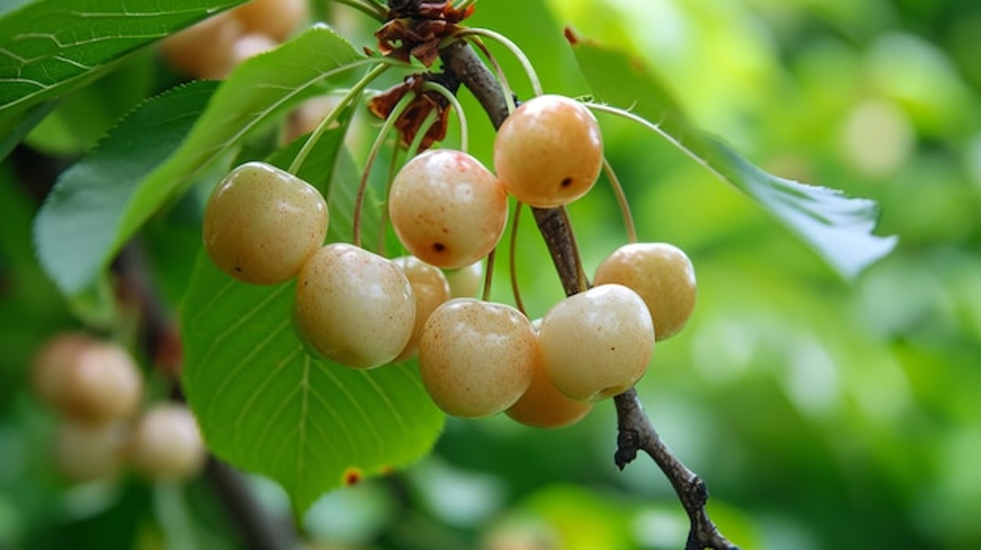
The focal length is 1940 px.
Relative to the camera, the brown dried flower remnant @ column 416, row 108 sits at a depth of 35.3 centimeters.
Going straight from the brown dried flower remnant @ column 416, row 108 to the cherry stem @ column 372, row 163 covers 2.3 centimeters.
Relative to the camera, the green leaf @ column 295, row 384 is deeper than the spot at column 296, row 224 by 7.4 centimeters.
The Euclidean distance from the blushed pink cherry @ column 353, row 306 to the cluster of white cherries @ column 448, row 242 measures 1.9 centimeters.
From the viewpoint of this photo, the cluster of white cherries @ column 448, row 242 is 31.5 centimeters away.
The z-distance from the camera to the blushed pink cherry @ column 353, row 306 is 31.5 centimeters.
The z-distance from the camera to the spot at column 170, row 240 is 57.5 centimeters.
